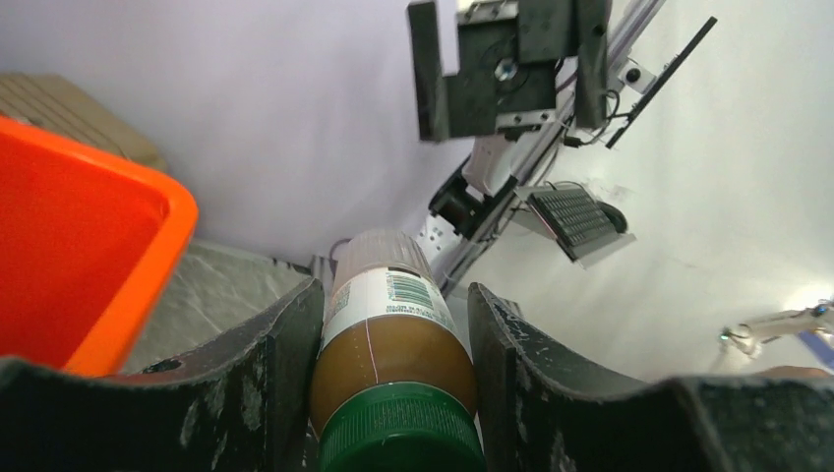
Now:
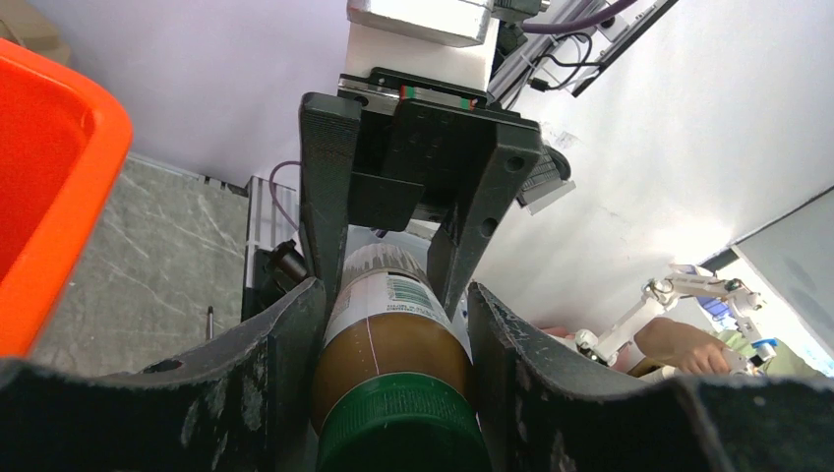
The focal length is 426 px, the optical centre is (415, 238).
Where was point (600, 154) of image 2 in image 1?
[661, 205]
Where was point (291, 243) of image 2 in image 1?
hidden
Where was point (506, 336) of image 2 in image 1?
on the gripper
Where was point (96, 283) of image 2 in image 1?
hidden
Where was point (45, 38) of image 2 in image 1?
[148, 156]
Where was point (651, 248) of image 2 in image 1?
[743, 301]
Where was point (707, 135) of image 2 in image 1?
[781, 172]
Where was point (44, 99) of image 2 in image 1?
[134, 195]
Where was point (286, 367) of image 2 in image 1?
on the gripper
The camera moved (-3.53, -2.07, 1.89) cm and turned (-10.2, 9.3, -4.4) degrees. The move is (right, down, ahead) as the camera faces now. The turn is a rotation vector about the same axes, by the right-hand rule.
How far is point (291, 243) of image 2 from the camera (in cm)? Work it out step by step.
In image 1: hidden, so can't triangulate
Depth ≈ 59.6 cm
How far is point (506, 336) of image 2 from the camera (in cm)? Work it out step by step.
In image 1: it moves with the camera, so can't triangulate
Depth ≈ 9.0 cm
